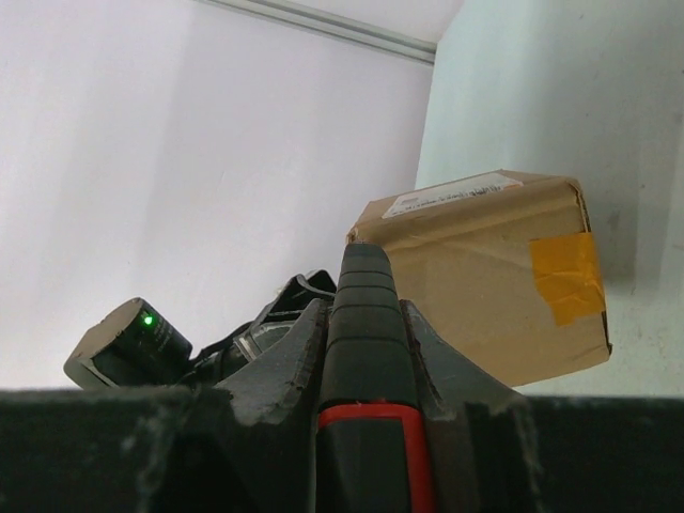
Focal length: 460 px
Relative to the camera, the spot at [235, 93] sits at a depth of 32.6 inches.
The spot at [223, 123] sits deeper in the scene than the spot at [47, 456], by 30.9 inches.
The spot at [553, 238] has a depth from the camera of 8.3 inches.
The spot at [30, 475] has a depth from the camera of 1.3 inches.
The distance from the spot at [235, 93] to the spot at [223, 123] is 2.4 inches.
